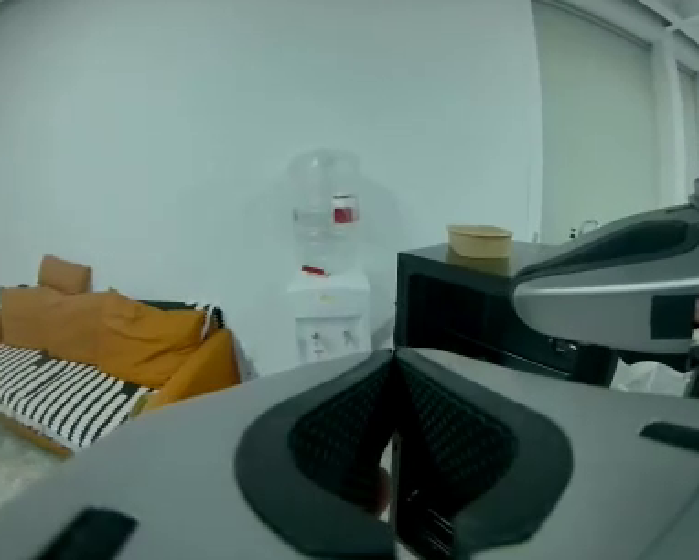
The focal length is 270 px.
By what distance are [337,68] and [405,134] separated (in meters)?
0.427

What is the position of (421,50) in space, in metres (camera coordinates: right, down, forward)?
(0.313, -1.039, 0.954)

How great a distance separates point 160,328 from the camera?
1113mm

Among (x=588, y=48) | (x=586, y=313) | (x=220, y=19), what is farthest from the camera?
(x=588, y=48)

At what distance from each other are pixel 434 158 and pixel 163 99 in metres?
1.298

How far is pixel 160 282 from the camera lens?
4.131 feet

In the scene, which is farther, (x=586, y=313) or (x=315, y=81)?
(x=315, y=81)

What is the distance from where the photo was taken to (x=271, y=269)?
1.262 metres

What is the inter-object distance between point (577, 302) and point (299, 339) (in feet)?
3.298

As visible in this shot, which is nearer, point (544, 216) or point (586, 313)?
point (586, 313)

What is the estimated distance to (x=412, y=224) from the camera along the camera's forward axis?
3.999 ft

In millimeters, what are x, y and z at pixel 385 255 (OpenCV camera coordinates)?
(163, -111, 1260)

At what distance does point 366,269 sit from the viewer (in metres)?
1.278

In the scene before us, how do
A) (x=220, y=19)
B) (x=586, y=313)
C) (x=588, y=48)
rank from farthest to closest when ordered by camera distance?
(x=588, y=48)
(x=220, y=19)
(x=586, y=313)

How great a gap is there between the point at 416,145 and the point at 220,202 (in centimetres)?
91.5

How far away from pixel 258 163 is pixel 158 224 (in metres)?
0.569

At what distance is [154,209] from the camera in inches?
45.21

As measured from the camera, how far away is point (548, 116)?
1.169m

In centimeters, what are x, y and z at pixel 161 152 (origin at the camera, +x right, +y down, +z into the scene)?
(-87.8, -53.5, 106.8)

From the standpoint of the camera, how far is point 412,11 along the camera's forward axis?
884mm

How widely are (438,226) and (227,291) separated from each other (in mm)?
1036

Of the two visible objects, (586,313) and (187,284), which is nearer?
(586,313)

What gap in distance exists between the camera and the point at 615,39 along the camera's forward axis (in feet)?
3.225
